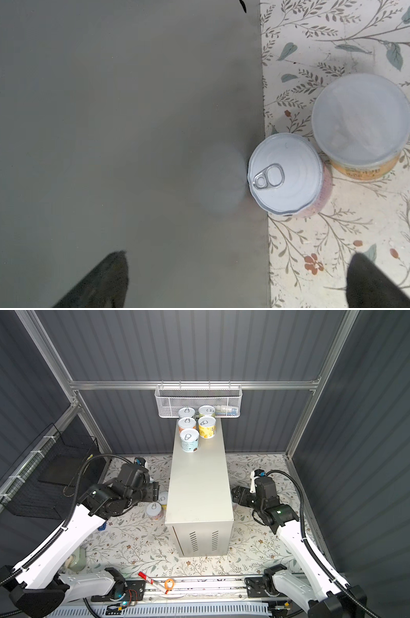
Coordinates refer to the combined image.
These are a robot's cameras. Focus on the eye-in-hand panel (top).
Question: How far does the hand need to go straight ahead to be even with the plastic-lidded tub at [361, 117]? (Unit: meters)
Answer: 0.129 m.

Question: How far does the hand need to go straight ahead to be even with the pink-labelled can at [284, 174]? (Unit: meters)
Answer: 0.141 m.

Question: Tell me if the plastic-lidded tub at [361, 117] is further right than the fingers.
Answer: Yes.

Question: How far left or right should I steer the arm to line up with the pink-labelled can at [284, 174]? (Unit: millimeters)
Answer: 49 mm right.

